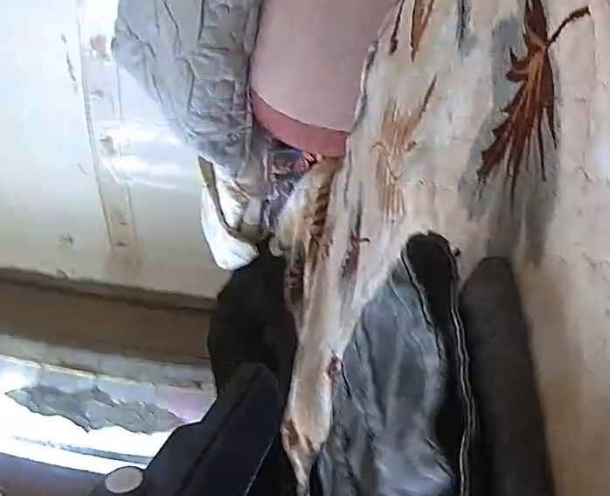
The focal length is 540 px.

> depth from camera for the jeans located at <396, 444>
0.225 m or so.
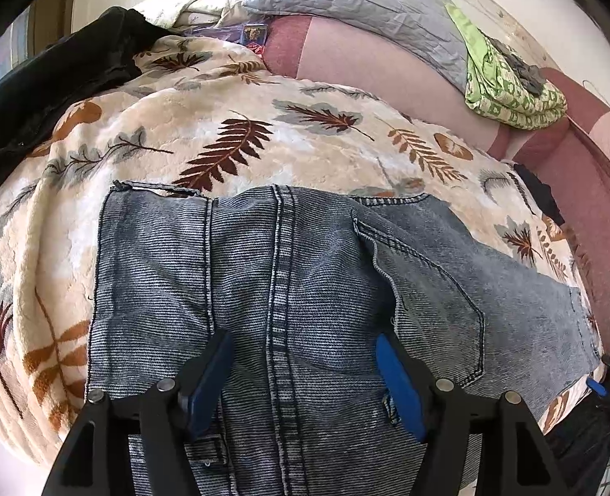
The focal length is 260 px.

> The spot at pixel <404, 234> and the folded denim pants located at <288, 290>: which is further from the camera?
The spot at pixel <404, 234>.
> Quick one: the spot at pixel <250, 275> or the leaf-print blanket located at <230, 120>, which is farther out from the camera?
The leaf-print blanket located at <230, 120> is further.
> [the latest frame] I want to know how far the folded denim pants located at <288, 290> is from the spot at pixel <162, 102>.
Roughly 0.254 m in a straight line.
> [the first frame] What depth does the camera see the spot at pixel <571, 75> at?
Estimated at 0.184 m.
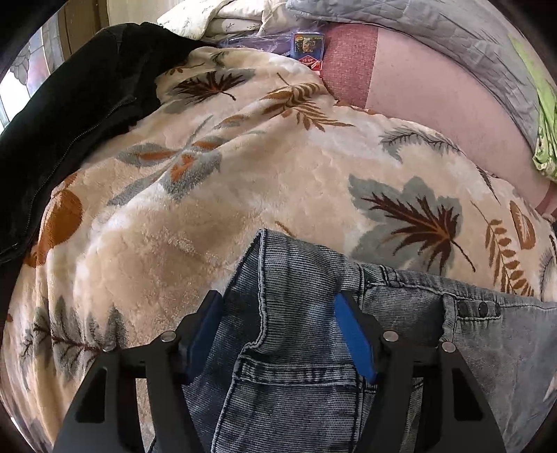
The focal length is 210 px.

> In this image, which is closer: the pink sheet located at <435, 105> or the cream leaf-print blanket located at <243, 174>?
The cream leaf-print blanket is nearer the lens.
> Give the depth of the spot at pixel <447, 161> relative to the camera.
About 0.225 m.
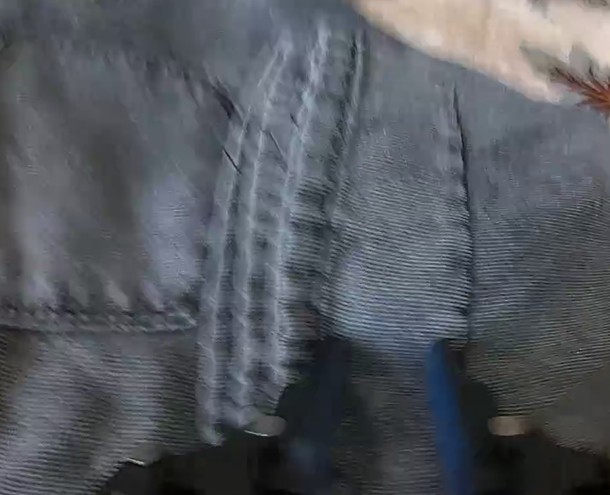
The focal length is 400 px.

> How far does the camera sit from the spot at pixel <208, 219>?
The camera is 0.118 m from the spot at pixel <208, 219>.
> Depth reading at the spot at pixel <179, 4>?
0.150 m.
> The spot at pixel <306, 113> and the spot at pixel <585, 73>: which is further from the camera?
The spot at pixel <585, 73> is the more distant one.
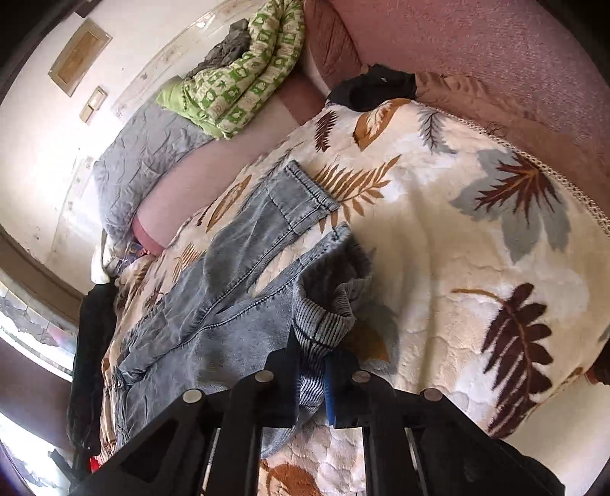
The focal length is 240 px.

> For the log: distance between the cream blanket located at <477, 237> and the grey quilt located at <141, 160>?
About 0.789 m apart.
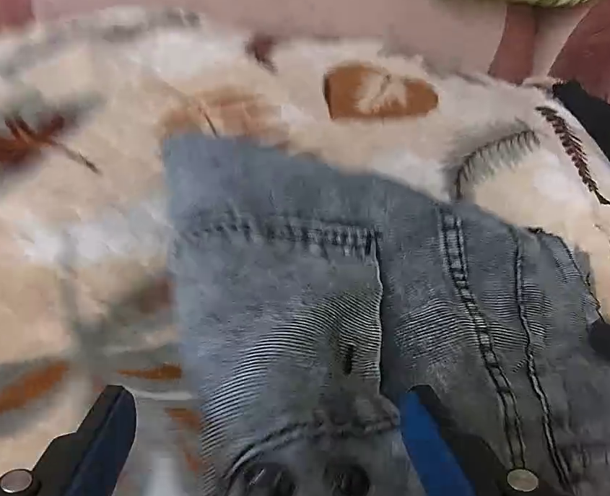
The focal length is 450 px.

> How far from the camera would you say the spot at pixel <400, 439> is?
I'd estimate 0.129 m.
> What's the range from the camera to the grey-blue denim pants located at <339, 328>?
The depth is 0.149 m.
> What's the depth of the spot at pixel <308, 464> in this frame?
Depth: 0.109 m.
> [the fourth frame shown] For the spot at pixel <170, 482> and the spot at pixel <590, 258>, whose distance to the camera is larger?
The spot at pixel <590, 258>, it's more distant.
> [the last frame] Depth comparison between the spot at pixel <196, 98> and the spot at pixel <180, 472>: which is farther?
The spot at pixel <196, 98> is farther.
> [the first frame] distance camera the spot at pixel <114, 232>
Depth: 1.511 m.
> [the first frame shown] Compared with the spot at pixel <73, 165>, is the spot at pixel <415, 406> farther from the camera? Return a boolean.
False
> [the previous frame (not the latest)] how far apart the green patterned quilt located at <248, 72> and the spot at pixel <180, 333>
Close to 0.552 m.
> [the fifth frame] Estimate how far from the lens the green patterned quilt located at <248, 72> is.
It's about 0.385 m away.
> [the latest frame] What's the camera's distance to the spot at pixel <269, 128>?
0.300 m, roughly.
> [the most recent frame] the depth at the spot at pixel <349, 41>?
0.492 m or so.
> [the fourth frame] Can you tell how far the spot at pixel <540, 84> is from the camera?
I'd say 0.211 m.
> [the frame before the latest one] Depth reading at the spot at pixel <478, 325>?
0.119 m from the camera.
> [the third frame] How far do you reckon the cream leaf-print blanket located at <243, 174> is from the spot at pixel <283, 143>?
I'd say 0.065 m.
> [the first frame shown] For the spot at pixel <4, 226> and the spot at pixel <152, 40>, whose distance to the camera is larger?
The spot at pixel <4, 226>, I'd say.
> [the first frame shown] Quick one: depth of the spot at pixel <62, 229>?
The depth is 1.494 m.
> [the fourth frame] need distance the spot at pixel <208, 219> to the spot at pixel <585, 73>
~0.300 m
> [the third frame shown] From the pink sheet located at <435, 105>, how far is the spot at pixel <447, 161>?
Best guess: 0.135 m.
